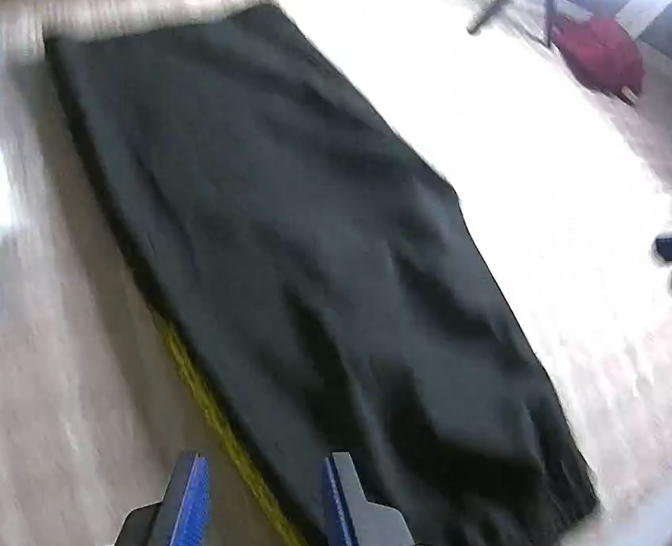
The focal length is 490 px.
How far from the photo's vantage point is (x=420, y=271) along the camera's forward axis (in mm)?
303

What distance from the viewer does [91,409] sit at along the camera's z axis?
19.2 centimetres

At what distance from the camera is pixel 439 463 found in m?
0.250

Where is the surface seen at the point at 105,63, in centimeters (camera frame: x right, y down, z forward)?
(-14.3, -14.2, 26.9)

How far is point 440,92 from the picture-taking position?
1.325ft

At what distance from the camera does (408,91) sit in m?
0.383

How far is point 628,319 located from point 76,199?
45.9 cm

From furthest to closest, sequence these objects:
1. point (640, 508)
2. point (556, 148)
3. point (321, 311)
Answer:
point (556, 148)
point (640, 508)
point (321, 311)

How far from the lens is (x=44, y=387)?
0.186 meters

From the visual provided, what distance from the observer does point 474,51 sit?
47.4cm

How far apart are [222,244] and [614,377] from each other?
0.335 m

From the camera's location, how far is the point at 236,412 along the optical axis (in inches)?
8.33

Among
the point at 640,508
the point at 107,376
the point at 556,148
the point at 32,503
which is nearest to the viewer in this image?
the point at 32,503

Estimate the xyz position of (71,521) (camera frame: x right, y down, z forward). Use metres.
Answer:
(-0.113, 0.107, 0.167)

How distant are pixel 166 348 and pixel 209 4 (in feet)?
0.916

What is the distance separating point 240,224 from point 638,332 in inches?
15.15

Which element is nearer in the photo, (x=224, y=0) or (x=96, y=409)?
(x=96, y=409)

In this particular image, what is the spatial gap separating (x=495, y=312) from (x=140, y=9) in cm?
33.2

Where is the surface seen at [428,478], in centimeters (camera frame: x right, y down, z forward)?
(5.3, 11.0, 24.4)

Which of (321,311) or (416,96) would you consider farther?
(416,96)

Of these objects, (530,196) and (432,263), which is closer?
(432,263)

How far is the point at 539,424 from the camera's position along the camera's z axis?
283mm

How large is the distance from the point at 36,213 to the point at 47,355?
77mm
